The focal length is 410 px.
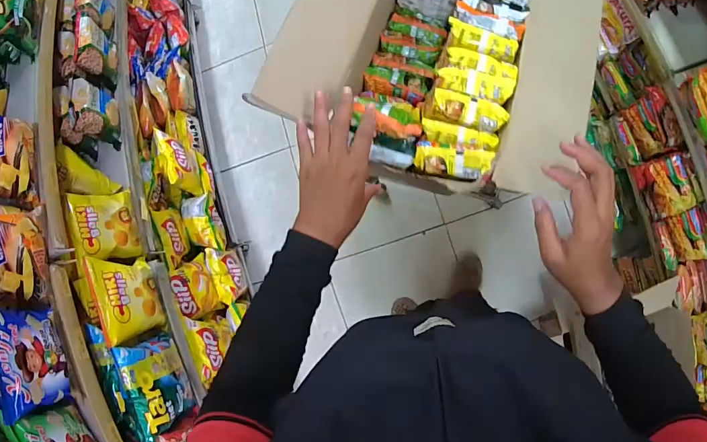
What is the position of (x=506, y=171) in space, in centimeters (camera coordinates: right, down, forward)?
(18.4, -5.6, 47.1)

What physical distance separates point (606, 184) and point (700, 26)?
664mm

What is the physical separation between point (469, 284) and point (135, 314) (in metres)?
0.95

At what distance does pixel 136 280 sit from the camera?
0.77m

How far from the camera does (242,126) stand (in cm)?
148.4

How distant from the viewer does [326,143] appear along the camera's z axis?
0.43 meters

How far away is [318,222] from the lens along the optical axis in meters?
0.42

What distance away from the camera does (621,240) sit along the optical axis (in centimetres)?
102.8

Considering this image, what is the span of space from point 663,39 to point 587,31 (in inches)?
12.90

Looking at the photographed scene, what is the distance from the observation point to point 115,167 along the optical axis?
92.3 centimetres

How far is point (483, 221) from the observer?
1.29 metres

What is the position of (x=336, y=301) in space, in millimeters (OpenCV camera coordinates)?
(-61, 275, 1394)

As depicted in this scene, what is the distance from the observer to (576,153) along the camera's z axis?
311mm

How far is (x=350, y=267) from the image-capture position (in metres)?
1.38

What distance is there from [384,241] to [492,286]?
38.1 centimetres

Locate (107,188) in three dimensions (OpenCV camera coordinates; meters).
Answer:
(-0.598, -0.054, 0.872)
